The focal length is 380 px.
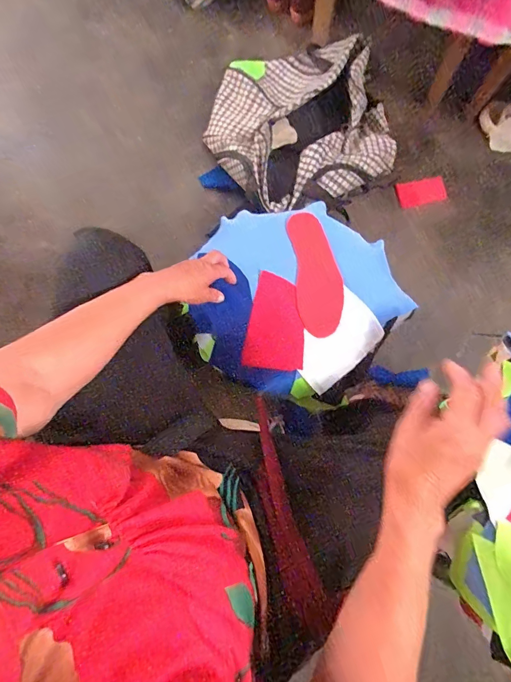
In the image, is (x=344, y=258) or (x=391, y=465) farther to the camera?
(x=344, y=258)

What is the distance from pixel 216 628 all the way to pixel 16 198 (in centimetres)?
138.7

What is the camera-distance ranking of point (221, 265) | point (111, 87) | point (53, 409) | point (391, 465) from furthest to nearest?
point (111, 87) > point (221, 265) > point (53, 409) > point (391, 465)

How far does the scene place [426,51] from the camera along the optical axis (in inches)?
36.59

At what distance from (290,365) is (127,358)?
25.4 cm

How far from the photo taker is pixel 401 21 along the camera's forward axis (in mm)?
874

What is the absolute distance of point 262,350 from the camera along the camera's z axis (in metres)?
0.62

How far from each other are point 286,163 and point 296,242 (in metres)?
0.54

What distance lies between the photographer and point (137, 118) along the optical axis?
4.080ft

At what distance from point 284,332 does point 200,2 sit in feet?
3.46

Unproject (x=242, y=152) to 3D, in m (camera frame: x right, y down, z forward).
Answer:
(-0.031, -0.453, 0.904)

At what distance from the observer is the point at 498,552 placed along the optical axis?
0.40 meters

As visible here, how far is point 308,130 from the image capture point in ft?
3.25

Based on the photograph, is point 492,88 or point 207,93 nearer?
point 492,88

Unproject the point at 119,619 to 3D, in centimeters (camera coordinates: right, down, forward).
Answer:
(-7.9, 16.0, 21.6)

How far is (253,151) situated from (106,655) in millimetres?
923

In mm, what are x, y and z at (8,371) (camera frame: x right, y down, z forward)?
(-252, 31, 383)

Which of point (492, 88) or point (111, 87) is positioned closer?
point (492, 88)

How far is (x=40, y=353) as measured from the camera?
1.332ft

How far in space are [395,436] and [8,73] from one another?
1.41 m

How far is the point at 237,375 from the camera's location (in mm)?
626

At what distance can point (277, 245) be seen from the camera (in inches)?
25.37

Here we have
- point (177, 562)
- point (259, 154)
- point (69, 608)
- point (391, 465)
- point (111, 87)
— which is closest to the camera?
point (69, 608)
